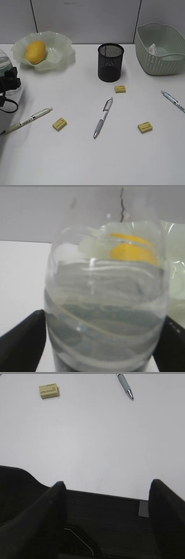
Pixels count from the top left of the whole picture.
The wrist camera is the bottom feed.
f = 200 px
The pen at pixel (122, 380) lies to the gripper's right.
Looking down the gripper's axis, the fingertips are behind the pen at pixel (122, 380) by 0.296 m.
